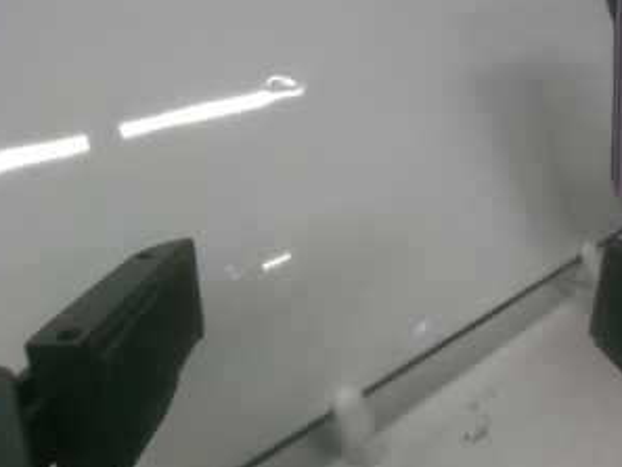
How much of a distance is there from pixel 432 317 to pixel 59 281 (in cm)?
14.1

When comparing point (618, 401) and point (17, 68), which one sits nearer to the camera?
point (17, 68)

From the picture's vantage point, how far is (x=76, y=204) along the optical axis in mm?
145

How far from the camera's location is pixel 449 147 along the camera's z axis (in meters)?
0.21

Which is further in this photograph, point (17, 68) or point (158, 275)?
point (17, 68)

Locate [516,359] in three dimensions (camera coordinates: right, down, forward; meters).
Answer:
(0.105, 0.065, 0.225)

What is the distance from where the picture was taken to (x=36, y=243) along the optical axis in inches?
5.49

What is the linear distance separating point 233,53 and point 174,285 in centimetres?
11.3

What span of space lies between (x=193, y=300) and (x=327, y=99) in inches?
4.62

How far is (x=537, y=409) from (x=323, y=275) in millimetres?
123

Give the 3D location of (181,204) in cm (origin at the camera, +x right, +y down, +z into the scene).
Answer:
(-4.3, -1.0, 15.7)

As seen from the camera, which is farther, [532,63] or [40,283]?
[532,63]

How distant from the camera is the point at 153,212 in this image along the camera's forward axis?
0.15 metres

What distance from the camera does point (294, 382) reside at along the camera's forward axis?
0.551 ft

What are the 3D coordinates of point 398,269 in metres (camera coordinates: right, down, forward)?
(0.038, 0.015, 0.191)

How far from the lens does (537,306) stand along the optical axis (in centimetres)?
25.2

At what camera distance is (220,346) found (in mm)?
158

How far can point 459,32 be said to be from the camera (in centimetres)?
21.7

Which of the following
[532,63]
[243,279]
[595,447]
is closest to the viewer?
[243,279]

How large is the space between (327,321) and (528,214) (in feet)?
0.41

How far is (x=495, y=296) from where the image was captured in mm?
213

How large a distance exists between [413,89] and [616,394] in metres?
0.18

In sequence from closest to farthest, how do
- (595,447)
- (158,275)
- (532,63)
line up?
(158,275), (595,447), (532,63)
